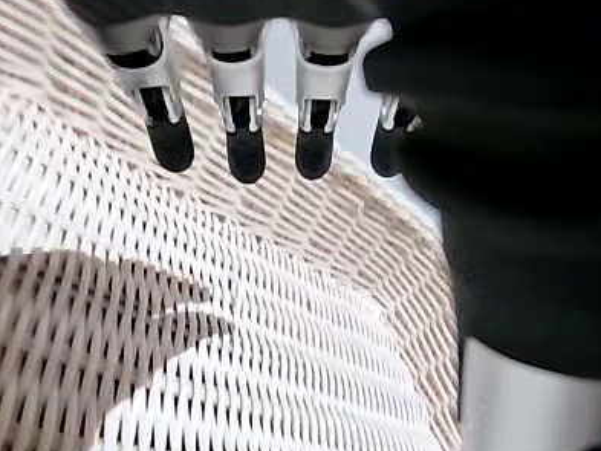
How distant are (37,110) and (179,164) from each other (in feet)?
0.298

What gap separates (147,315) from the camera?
0.173 metres

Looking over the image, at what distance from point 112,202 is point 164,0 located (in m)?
0.139

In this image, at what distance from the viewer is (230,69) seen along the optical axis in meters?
0.133

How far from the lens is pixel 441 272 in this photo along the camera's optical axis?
30.2 cm

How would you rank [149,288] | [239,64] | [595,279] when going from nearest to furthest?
1. [595,279]
2. [239,64]
3. [149,288]

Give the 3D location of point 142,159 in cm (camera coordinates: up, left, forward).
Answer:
(3.1, 7.6, 23.2)

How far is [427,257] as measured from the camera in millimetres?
312

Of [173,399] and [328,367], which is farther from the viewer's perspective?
[328,367]

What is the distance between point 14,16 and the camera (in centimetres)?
19.3

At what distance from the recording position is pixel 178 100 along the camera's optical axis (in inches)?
5.44

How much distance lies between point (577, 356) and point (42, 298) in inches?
5.71

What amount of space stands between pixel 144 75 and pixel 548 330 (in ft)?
0.345

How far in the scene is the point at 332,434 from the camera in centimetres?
20.2

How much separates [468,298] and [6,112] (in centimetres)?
19.6

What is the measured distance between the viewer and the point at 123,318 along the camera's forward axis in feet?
0.534

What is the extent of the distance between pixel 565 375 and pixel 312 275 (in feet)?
0.747

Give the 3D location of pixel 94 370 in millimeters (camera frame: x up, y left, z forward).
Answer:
(-45, 65, 140)

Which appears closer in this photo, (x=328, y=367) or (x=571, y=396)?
(x=571, y=396)

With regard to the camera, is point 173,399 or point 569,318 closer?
point 569,318

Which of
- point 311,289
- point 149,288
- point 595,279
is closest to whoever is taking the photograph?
point 595,279

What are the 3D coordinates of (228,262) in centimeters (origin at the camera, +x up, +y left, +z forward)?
(-1.8, 3.5, 23.3)

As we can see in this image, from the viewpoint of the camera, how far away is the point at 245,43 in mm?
122
